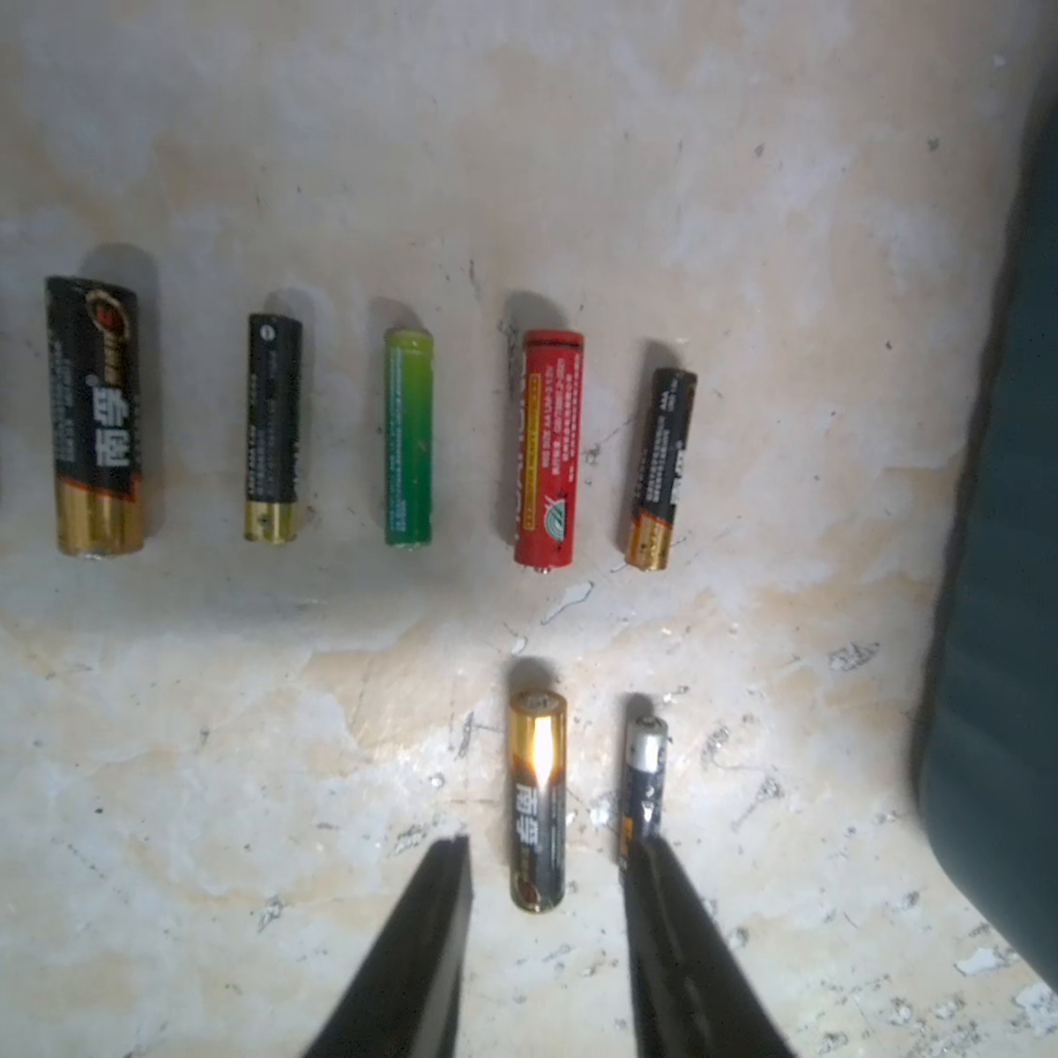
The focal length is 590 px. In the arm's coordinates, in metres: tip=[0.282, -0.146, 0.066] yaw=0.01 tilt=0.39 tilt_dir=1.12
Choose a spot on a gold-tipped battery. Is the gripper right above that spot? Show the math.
Gold-tipped battery: at (537, 778)
Going straight down, the gripper lands at: (531, 740)
Gap right in the picture ~ 0.001 m
Gap up in the picture ~ -0.009 m
Picture right, in the arm's axes = (cos(yaw), sin(yaw)) = (cos(0.01), sin(0.01)) = (1.000, 0.010)
Picture up, in the arm's axes = (-sin(yaw), cos(yaw)) = (-0.010, 1.000)
Move = gap right * picture right + gap up * picture up = 0.001 * (1.000, 0.010) + (-0.009) * (-0.010, 1.000) = (0.001, -0.009) m
New position = tip + move = (0.282, -0.146) + (0.001, -0.009) = (0.283, -0.155) m
Length of the move = sqrt(0.001**2 + (-0.009)**2) = 0.009 m
Lined up (within 0.02 m)? 0.009 < 0.02, so yes
